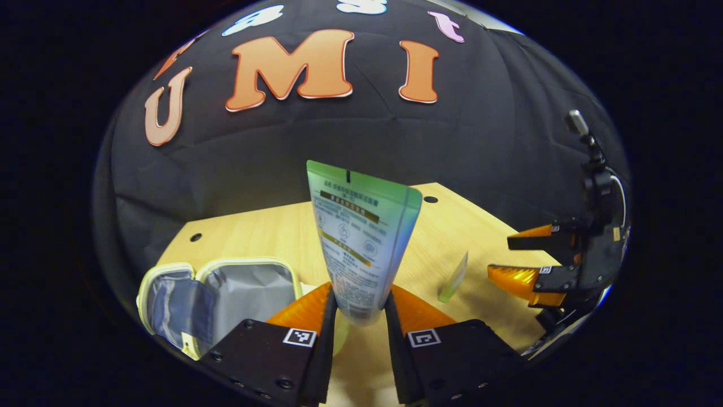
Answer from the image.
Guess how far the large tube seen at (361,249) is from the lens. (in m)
0.076 m
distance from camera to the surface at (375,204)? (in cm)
6.4 cm
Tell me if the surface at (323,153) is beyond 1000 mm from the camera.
no
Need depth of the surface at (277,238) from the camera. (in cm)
43.8 cm
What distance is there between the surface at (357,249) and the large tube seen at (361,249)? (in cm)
0.2 cm
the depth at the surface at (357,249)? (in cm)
7.7 cm
